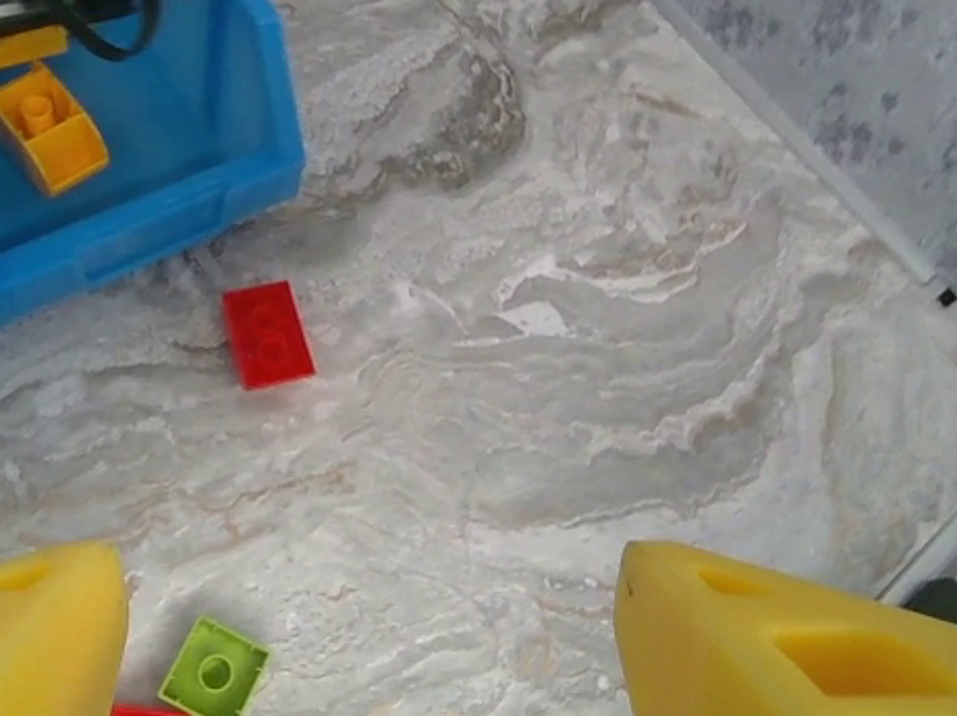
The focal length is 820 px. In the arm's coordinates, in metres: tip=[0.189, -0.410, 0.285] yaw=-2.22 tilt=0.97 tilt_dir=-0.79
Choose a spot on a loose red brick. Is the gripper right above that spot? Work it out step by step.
Loose red brick: pixel (268, 335)
Where the gripper would land: (236, 688)
Gap right in the picture: about 0.002 m
Gap up in the picture: about 0.142 m
Picture right, in the arm's axes = (cos(yaw), sin(yaw)) = (cos(-2.22), sin(-2.22)) = (-0.605, -0.797)
Picture up, in the arm's axes = (-sin(yaw), cos(yaw)) = (0.797, -0.605)
Move = gap right * picture right + gap up * picture up = 0.002 * (-0.605, -0.797) + 0.142 * (0.797, -0.605) = (0.112, -0.088) m
New position = tip + move = (0.189, -0.410) + (0.112, -0.088) = (0.301, -0.498) m
Distance to move = sqrt(0.112^2 + (-0.088)^2) = 0.142 m
Lined up (within 0.02 m)? 0.142 >= 0.02, so no
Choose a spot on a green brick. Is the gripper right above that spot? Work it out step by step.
Green brick: pixel (214, 671)
Where the gripper would land: (236, 688)
Gap right in the picture: about -0.009 m
Gap up in the picture: about 0.005 m
Picture right, in the arm's axes = (cos(yaw), sin(yaw)) = (cos(-2.22), sin(-2.22)) = (-0.605, -0.797)
Picture up, in the arm's axes = (-sin(yaw), cos(yaw)) = (0.797, -0.605)
Move = gap right * picture right + gap up * picture up = -0.009 * (-0.605, -0.797) + 0.005 * (0.797, -0.605) = (0.009, 0.004) m
New position = tip + move = (0.189, -0.410) + (0.009, 0.004) = (0.198, -0.406) m
Distance to move = sqrt(0.009^2 + 0.004^2) = 0.010 m
Lined up (within 0.02 m)? 0.010 < 0.02, so yes
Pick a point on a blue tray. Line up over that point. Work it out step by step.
Blue tray: pixel (204, 177)
Where the gripper would land: (236, 688)
Gap right in the picture: about -0.032 m
Gap up in the picture: about 0.198 m
Picture right, in the arm's axes = (cos(yaw), sin(yaw)) = (cos(-2.22), sin(-2.22)) = (-0.605, -0.797)
Picture up, in the arm's axes = (-sin(yaw), cos(yaw)) = (0.797, -0.605)
Move = gap right * picture right + gap up * picture up = -0.032 * (-0.605, -0.797) + 0.198 * (0.797, -0.605) = (0.177, -0.094) m
New position = tip + move = (0.189, -0.410) + (0.177, -0.094) = (0.366, -0.504) m
Distance to move = sqrt(0.177^2 + (-0.094)^2) = 0.200 m
Lined up before the move (within 0.02 m)? 0.200 >= 0.02, so no
